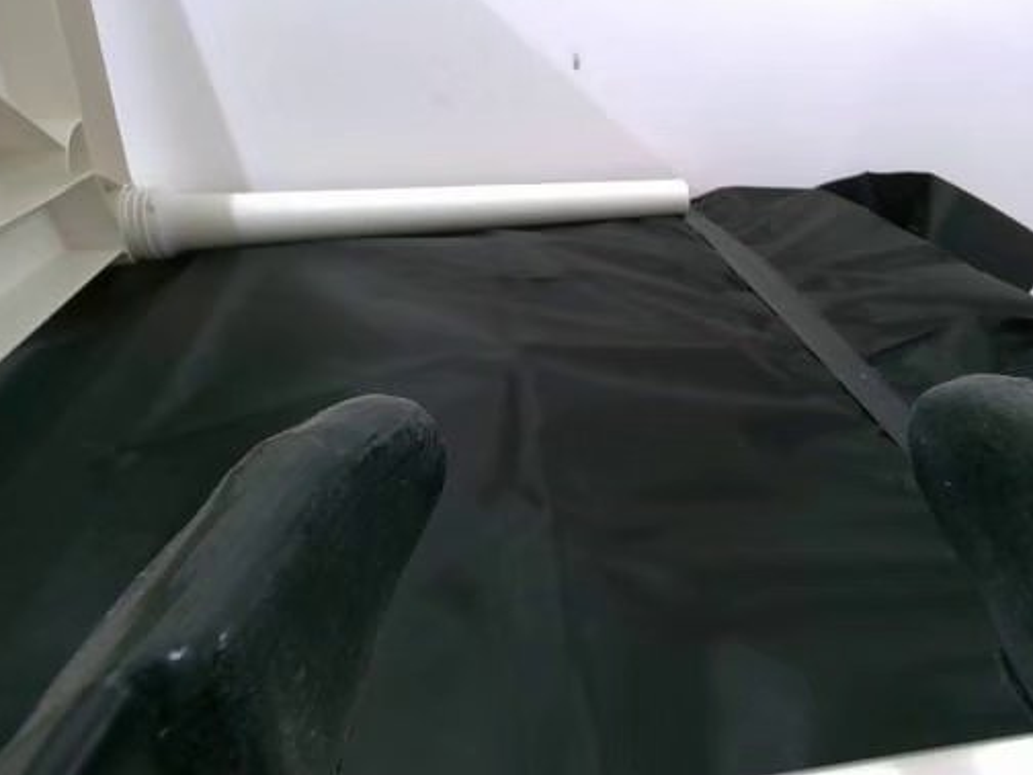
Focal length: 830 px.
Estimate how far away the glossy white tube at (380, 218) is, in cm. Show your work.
Physical span ≈ 37.8 cm
Edge pixels: (122, 223), (671, 213)
Span in pixels = √((671 − 122)² + (223 − 213)²) = 549 px
Distance from the camera = focal length × physical span / span in pixels = 830 × 37.8 / 549 = 57.1 cm
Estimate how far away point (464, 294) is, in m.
0.46
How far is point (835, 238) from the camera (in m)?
0.55
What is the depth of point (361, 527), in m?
0.08
